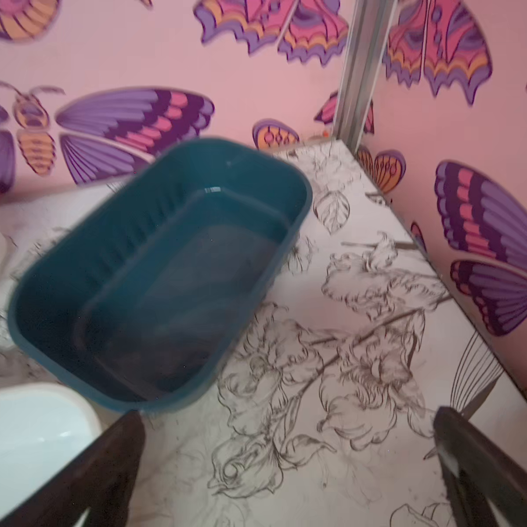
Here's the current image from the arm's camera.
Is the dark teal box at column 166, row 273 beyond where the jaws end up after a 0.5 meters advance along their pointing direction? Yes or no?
No
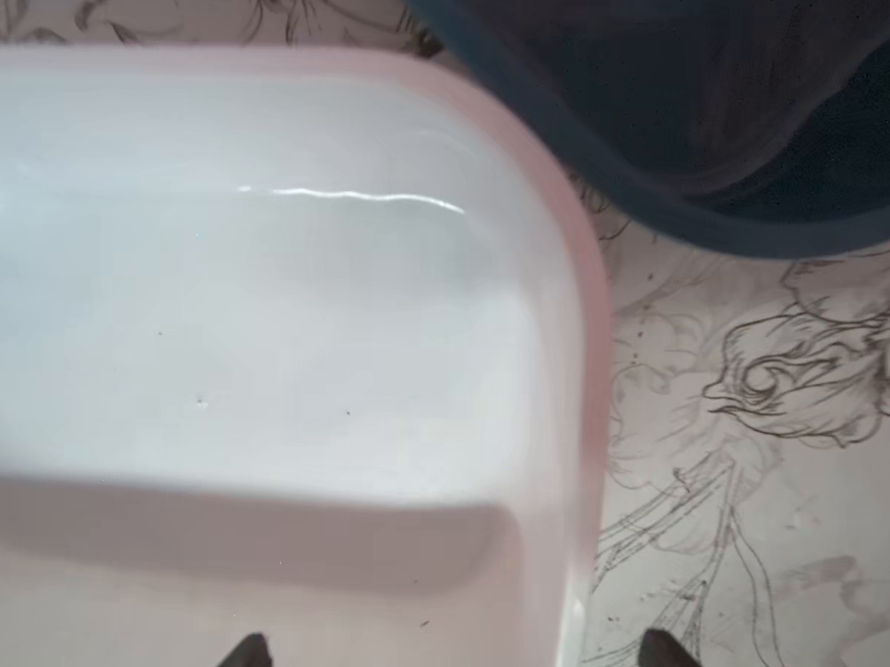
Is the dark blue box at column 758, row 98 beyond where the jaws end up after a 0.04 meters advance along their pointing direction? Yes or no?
Yes
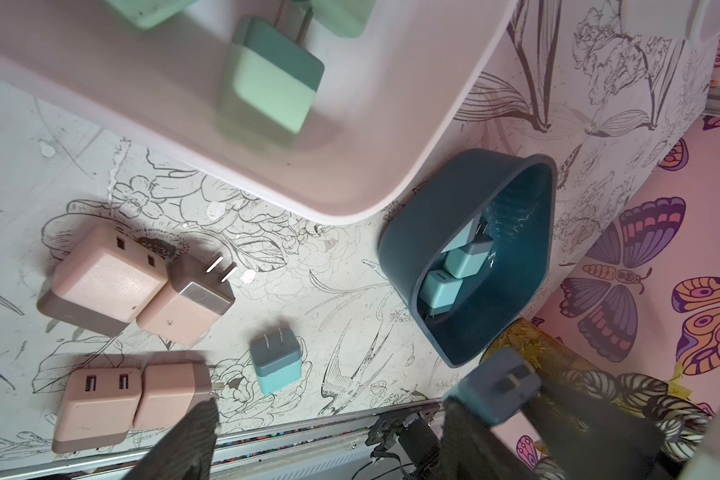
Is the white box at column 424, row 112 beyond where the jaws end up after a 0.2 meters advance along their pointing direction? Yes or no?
No
